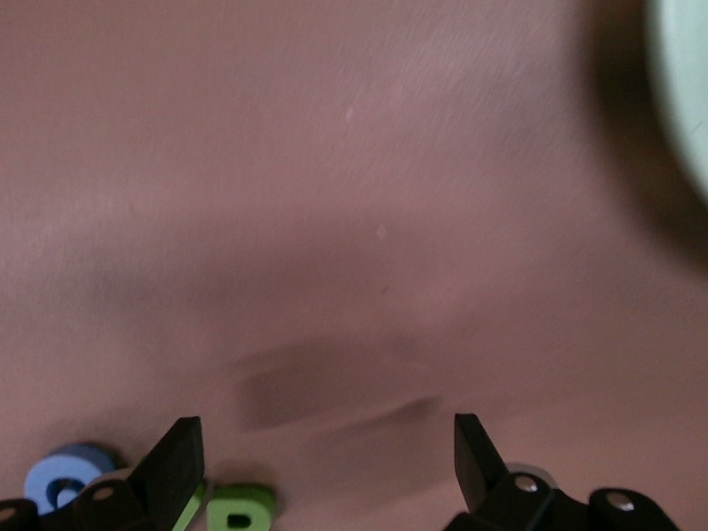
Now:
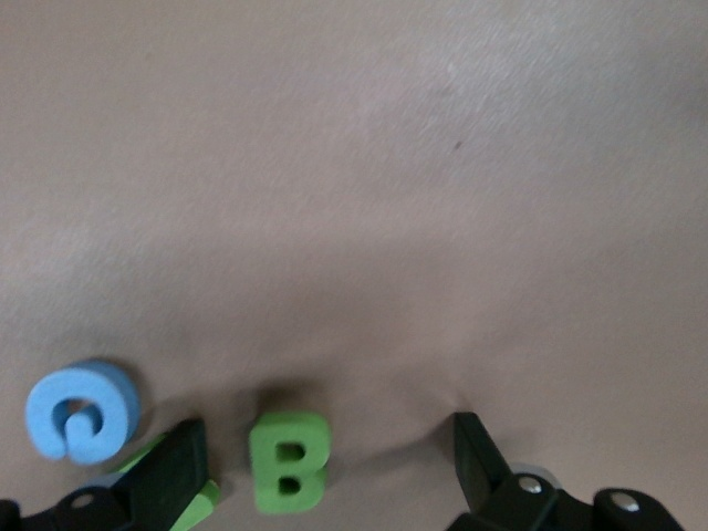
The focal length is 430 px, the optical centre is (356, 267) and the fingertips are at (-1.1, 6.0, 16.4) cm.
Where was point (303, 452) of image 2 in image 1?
[249, 522]
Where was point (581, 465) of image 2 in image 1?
out of view
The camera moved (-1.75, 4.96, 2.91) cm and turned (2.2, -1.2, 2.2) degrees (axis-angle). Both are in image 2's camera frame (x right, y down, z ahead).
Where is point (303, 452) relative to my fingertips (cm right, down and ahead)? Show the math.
Match in image 1: (249, 522)
Lens distortion: small
With the camera's turn undone = (249, 522) rotated by (-2.2, 1.2, -2.2) degrees = (266, 547)
Shift in y = 547 - 452 = 95 px
Pixels from centre = 547 - 267 = 280 px
Depth = (focal length * move down - pixels from centre * move ahead) / shift = (430 * 4.96 - 280 * 2.91) / 95 = (2132.8 - 814.8) / 95 = 1318 / 95 = 13.9 cm
Right of the camera = (x - centre x) * depth / focal length = (303 - 356) * 13.9 / 430 = -1.7 cm
Down from the camera = (y - centre y) * depth / focal length = (452 - 267) * 13.9 / 430 = 6.0 cm
From the fingertips = (right, down, depth) - fingertips = (-1.7, 6.0, 13.9) - (-1.1, 6.0, 16.4) = (-0.6, 0.0, -2.5) cm
Is that point where the fingertips would close? yes
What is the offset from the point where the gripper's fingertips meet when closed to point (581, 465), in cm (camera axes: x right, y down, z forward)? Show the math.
Match in image 1: out of view, so can't triangulate
Depth: about 14.6 cm
Right of the camera = (x - centre x) * depth / focal length = (581 - 356) * 14.6 / 430 = 7.6 cm
Down from the camera = (y - centre y) * depth / focal length = (465 - 267) * 14.6 / 430 = 6.7 cm
From the fingertips = (right, down, depth) - fingertips = (7.6, 6.7, 14.6) - (-1.1, 6.0, 16.4) = (8.7, 0.7, -1.8) cm
Is that point where the fingertips would close? no
